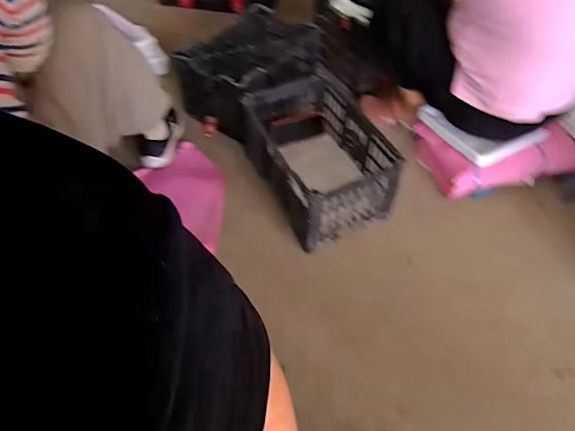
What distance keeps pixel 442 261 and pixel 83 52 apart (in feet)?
2.936

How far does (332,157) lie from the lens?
1183mm

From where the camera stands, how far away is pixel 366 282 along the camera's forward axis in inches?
38.60

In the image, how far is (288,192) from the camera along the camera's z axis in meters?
1.055

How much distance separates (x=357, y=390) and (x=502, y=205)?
622mm

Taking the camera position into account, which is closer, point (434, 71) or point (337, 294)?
point (337, 294)

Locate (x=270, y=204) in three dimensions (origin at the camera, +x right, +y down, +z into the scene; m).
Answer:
(-0.041, -0.031, 1.111)

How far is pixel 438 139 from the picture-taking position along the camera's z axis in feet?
3.808

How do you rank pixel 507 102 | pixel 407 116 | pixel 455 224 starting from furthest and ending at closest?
pixel 407 116 → pixel 455 224 → pixel 507 102

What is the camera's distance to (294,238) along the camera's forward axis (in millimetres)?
1066

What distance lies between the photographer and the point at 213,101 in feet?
4.636

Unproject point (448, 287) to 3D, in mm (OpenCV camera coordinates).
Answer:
(375, 167, 969)

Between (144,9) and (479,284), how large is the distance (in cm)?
168.9

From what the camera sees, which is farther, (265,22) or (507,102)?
(265,22)

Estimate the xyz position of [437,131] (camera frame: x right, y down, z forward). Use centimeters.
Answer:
(43.0, -24.2, 116.7)

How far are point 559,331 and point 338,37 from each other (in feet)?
3.464

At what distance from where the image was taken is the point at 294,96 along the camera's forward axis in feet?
3.783

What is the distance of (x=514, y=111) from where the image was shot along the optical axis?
37.50 inches

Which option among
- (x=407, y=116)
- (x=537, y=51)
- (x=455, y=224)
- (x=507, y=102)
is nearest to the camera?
(x=537, y=51)

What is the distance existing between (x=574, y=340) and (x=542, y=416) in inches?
7.68

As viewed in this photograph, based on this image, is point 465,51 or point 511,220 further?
point 511,220

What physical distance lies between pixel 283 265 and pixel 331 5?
86.3cm

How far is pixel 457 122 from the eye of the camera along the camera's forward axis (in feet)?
3.649
